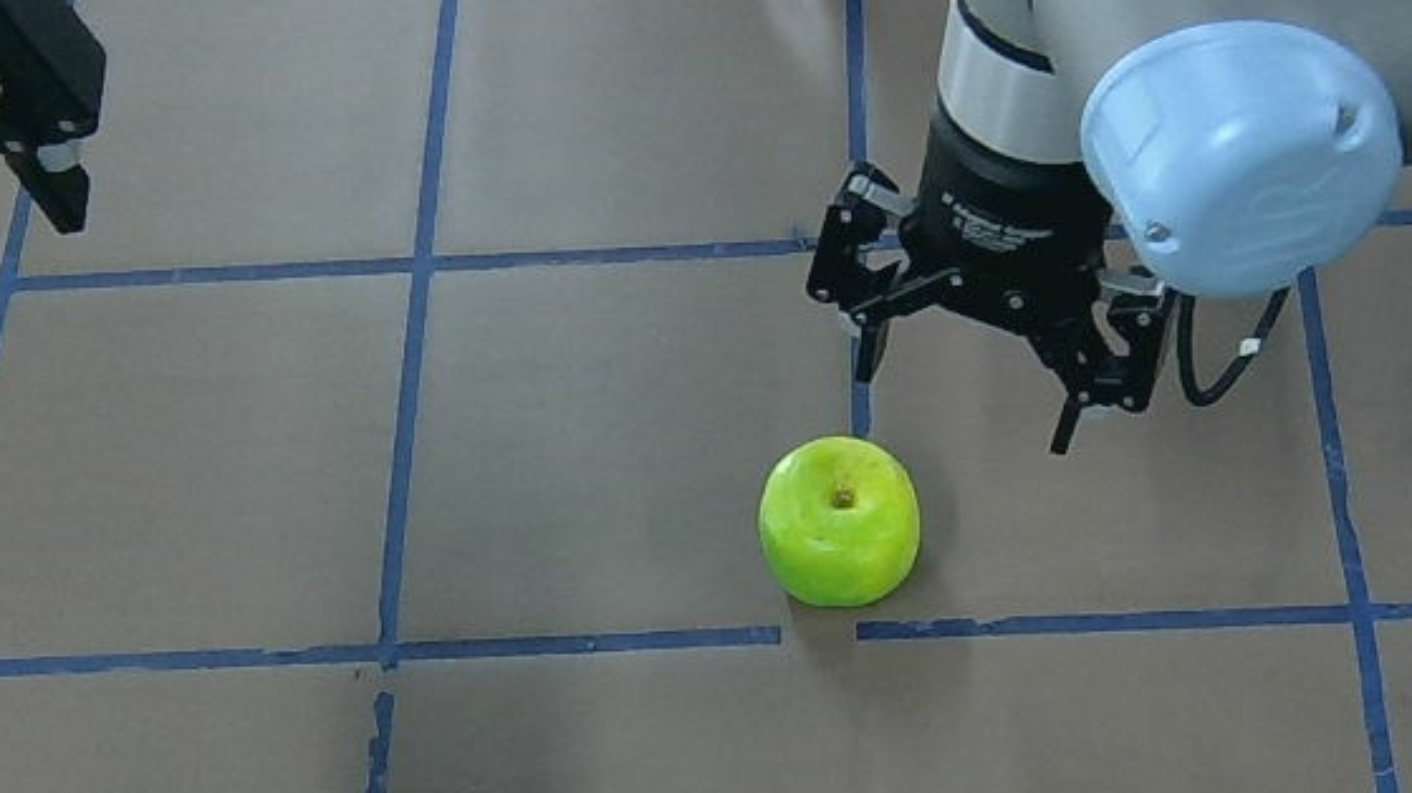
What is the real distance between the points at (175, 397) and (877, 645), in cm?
41.4
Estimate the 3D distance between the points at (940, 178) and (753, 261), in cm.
35.4
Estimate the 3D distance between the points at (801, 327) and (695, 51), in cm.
20.7
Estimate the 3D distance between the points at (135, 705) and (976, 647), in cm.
42.7
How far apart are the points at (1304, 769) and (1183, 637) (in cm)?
8.8
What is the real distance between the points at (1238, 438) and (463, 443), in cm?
41.0
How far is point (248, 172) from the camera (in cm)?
103.4
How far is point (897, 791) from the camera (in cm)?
85.0
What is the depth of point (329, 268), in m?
0.995
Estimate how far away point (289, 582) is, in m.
0.912
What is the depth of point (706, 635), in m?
0.893
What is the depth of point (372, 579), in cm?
91.1
